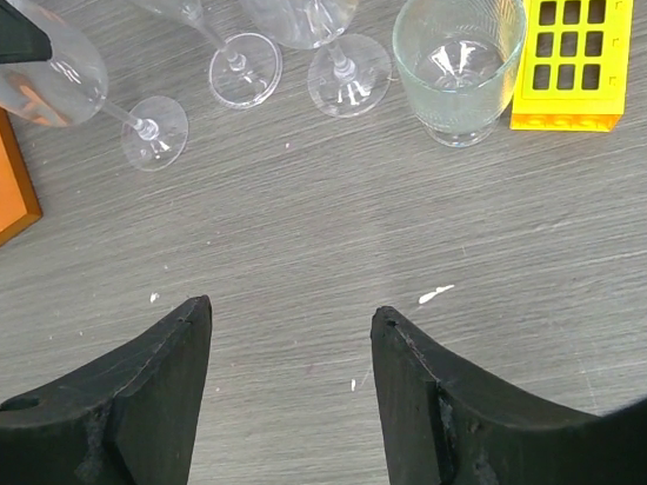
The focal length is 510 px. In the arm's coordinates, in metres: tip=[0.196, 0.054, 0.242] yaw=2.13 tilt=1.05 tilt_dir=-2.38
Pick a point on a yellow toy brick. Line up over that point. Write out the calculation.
Yellow toy brick: at (571, 90)
Where the gripper would land: (402, 321)
Error right in the image ≈ 0.114 m
Error up in the image ≈ 0.146 m
Image right, in the arm's axes = (cos(yaw), sin(yaw)) = (cos(2.13), sin(2.13)) = (-0.531, 0.848)
Image up, in the arm's axes = (-sin(yaw), cos(yaw)) = (-0.848, -0.531)
Move = error right · image right + error up · image up = 0.114 · (-0.531, 0.848) + 0.146 · (-0.848, -0.531) = (-0.184, 0.019) m
Goal = tip + move = (0.196, 0.054) + (-0.184, 0.019) = (0.012, 0.073) m
Distance to move = √((-0.184)² + 0.019²) = 0.185 m
Lined up to begin with (within 0.02 m)? 0.185 ≥ 0.02, so no
